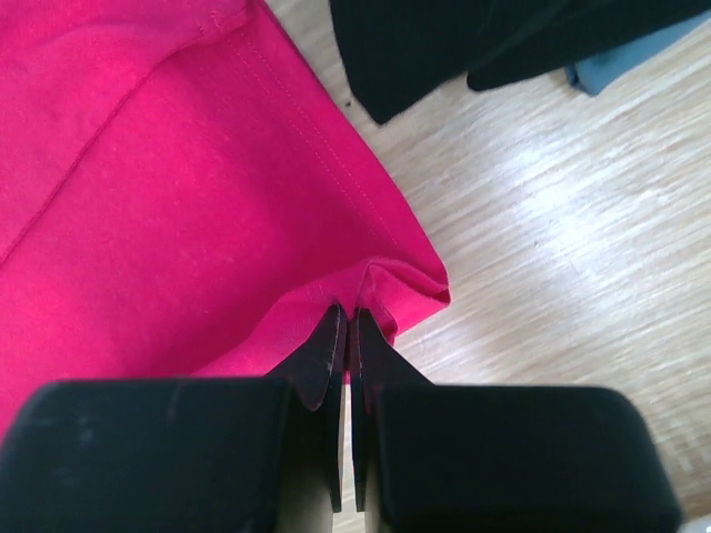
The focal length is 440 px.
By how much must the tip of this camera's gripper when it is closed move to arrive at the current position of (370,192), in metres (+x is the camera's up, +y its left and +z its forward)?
(0.051, -0.009, 0.044)

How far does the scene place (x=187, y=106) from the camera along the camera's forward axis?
0.19 m

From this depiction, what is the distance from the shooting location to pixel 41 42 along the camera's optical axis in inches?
7.32

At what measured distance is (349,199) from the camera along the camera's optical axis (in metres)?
0.19

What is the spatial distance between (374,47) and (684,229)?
6.62 inches

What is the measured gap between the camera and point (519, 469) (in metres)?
0.03

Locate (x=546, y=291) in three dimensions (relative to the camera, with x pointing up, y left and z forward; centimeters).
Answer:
(-1.2, -8.9, 20.5)

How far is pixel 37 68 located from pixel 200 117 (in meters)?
0.07

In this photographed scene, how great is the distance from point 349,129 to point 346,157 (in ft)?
0.04

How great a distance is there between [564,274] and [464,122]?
8.4cm

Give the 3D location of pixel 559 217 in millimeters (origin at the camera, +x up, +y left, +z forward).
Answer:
(22, -91, 194)

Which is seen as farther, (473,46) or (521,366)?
(521,366)

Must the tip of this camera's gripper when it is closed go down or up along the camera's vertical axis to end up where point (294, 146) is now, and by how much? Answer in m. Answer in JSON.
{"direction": "up", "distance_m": 0.070}

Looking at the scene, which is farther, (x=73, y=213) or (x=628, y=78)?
(x=73, y=213)

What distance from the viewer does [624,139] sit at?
0.18 m

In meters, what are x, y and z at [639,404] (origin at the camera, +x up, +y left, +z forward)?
(-0.070, -0.143, 0.218)

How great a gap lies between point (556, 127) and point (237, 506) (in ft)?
0.64

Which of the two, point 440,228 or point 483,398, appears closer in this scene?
point 483,398

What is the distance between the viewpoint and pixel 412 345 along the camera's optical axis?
8.66 inches

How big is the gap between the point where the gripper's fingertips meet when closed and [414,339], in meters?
0.08

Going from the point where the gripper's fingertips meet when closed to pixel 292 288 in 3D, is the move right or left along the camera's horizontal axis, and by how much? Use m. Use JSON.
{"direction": "left", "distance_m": 0.027}

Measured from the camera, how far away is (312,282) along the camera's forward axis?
7.70 inches

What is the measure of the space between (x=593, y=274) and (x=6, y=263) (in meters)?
0.29

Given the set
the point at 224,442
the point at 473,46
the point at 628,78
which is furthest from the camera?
the point at 628,78

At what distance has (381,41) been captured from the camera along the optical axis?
0.11 meters

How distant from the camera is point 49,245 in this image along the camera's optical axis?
21.4cm

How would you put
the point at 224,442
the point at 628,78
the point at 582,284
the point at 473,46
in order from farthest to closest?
the point at 582,284 > the point at 628,78 > the point at 473,46 > the point at 224,442
